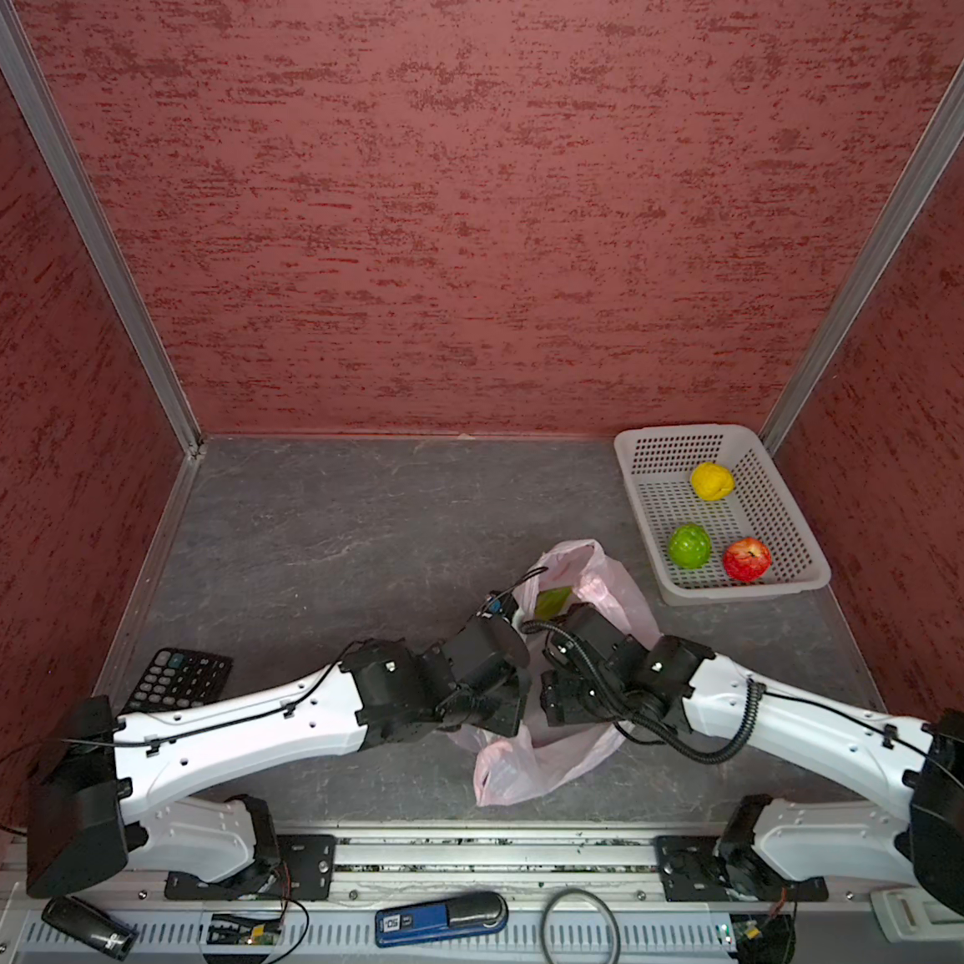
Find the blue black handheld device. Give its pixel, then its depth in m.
(484, 910), 0.677 m
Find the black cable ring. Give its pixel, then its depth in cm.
(574, 890), 73.3 cm
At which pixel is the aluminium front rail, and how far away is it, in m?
(581, 870), 0.765 m
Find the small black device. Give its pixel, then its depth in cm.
(98, 930), 68.5 cm
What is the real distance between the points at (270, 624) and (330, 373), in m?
0.478
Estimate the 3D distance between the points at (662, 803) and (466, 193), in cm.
89.6
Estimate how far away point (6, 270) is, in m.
0.762
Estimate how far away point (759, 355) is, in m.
1.125
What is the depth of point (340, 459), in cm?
121.3
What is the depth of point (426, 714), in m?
0.534
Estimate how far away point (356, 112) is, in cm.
80.2
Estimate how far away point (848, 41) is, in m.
0.752
